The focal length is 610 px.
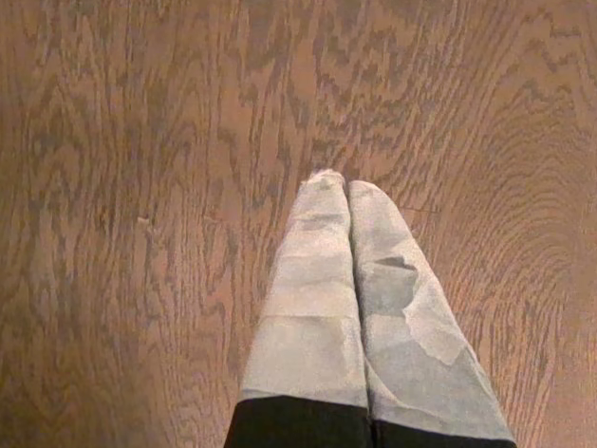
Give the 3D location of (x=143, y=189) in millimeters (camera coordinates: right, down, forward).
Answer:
(-141, -31, 552)

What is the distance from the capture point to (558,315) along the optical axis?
1.893 feet

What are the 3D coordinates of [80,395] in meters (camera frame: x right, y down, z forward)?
(-0.202, 0.158, 0.555)

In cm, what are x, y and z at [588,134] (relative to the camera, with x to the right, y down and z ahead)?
(26.9, -8.3, 57.2)

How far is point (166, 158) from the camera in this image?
552 millimetres

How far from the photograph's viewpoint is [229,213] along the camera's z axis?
1.825 ft

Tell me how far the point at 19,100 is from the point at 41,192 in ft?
0.279

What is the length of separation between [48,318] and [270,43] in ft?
1.057

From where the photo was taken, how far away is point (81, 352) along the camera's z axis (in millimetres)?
554

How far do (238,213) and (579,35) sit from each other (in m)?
0.354

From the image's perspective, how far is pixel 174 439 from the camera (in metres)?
0.560

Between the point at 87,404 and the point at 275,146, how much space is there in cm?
29.3

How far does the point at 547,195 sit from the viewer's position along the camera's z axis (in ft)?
1.874

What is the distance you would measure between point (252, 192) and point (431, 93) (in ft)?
0.611

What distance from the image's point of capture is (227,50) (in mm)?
552

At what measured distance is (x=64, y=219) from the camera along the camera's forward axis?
0.550 meters

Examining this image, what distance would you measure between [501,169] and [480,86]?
0.078 metres

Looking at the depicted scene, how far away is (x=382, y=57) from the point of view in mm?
559
